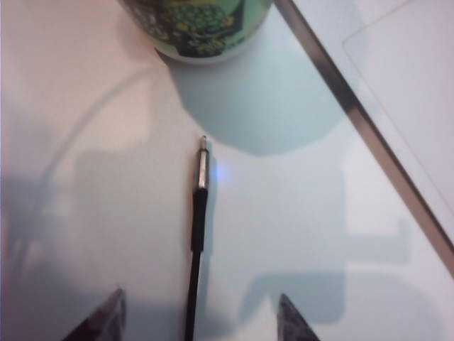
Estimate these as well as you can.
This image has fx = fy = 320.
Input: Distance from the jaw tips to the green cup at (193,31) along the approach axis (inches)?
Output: 2.7
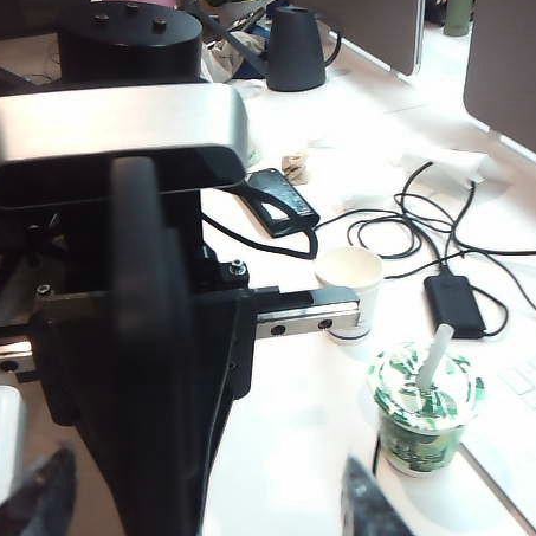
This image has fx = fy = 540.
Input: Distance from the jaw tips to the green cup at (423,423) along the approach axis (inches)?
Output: 8.9
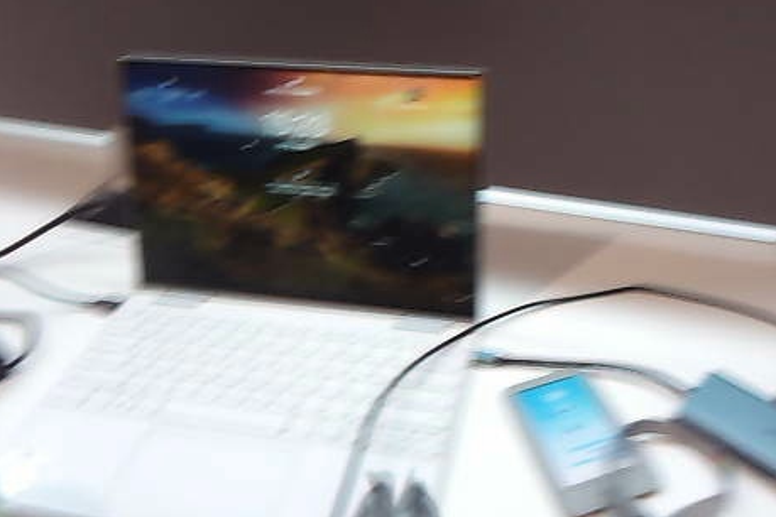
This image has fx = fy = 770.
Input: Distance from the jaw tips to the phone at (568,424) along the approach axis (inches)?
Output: 11.9
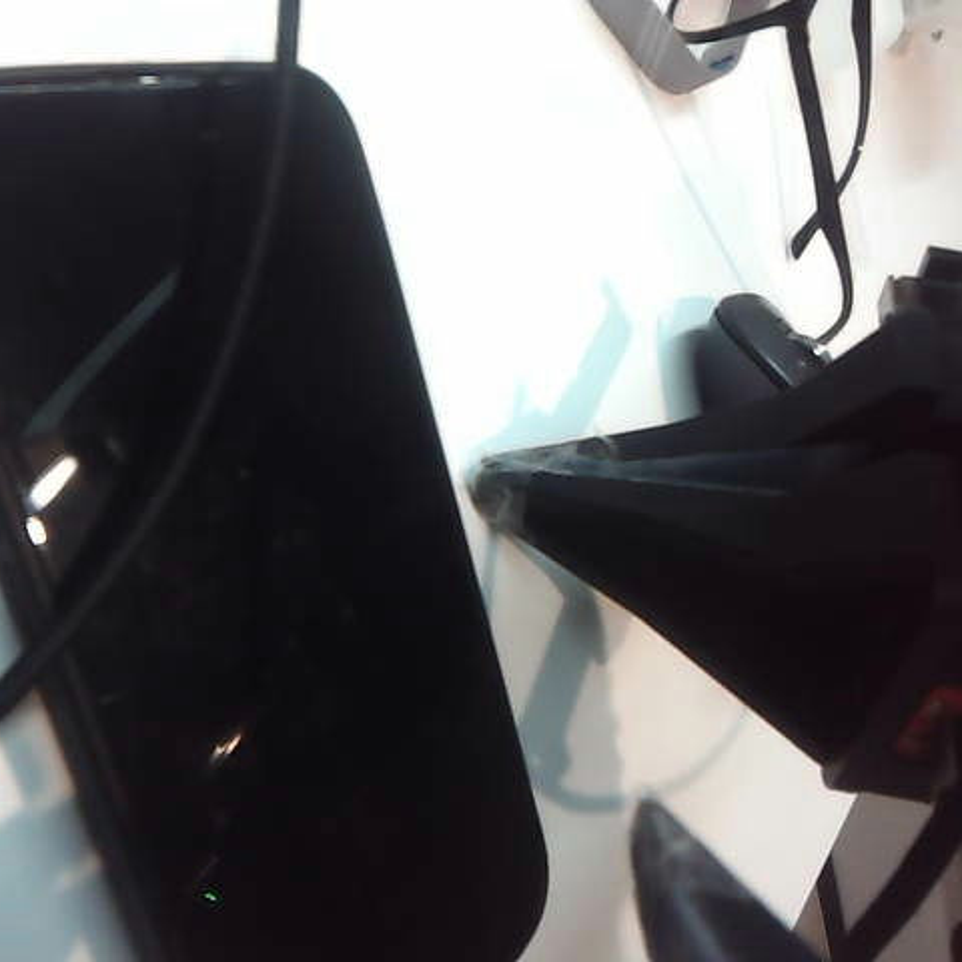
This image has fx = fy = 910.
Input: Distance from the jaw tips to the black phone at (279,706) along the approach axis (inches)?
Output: 1.5
